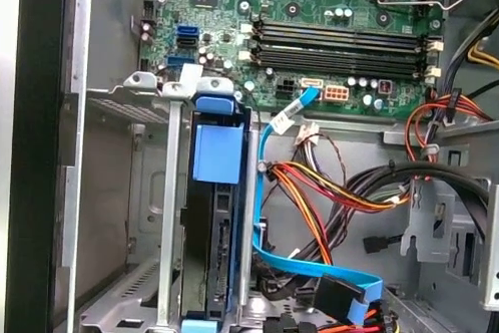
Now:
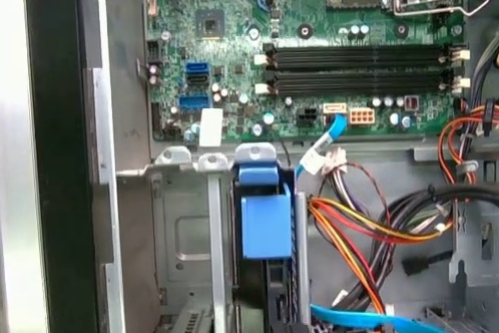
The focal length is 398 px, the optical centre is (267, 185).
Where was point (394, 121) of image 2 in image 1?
[367, 102]
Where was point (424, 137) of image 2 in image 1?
[395, 123]
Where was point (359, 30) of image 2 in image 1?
[342, 13]
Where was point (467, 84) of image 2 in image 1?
[437, 74]
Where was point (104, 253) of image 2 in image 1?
[67, 156]
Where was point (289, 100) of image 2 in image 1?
[269, 71]
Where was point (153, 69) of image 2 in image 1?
[146, 27]
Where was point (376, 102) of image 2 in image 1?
[351, 82]
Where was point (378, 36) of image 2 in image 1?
[360, 22]
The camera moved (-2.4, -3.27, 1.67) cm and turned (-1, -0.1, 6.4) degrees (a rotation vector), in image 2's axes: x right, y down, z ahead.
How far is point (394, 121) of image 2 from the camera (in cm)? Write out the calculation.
In image 1: (367, 102)
Lens distortion: small
Corrected for the turn = (367, 102) rotated by (1, 0.1, -6.4) degrees = (358, 84)
Shift in y = 84 - 121 = -37 px
Pixels from centre = 84 - 185 = -101 px
Depth = (focal length * move down - pixels from centre * move ahead) / shift = (398 * (-3.27) - (-101) * 1.67) / (-37) = (-1301.46 - (-168.67)) / (-37) = -1132.79 / (-37) = 30.6 cm
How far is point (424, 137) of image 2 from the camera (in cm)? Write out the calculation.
In image 1: (395, 123)
Lens distortion: small
Corrected for the turn = (395, 123) rotated by (1, 0.1, -6.4) degrees = (388, 102)
Shift in x = 388 - 424 = -36 px
Pixels from centre = 388 - 267 = 121 px
Depth = (focal length * move right - pixels from centre * move ahead) / shift = (398 * (-2.4) - 121 * 1.67) / (-36) = (-955.2 - 202.07) / (-36) = -1157.27 / (-36) = 32.1 cm
